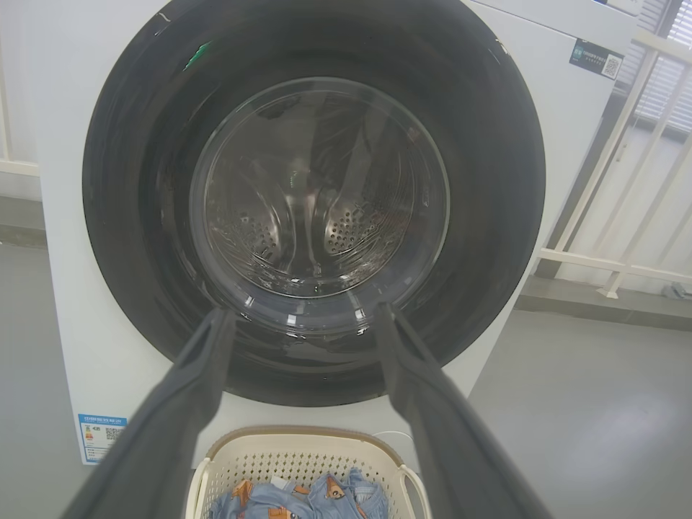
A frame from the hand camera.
As far as I can tell, the surface at [197, 126] is 0.320 m from the camera.
As far as I can tell, the surface at [13, 202] is 1.031 m from the camera.
The range from the camera to the surface at [522, 323] is 1.299 m.
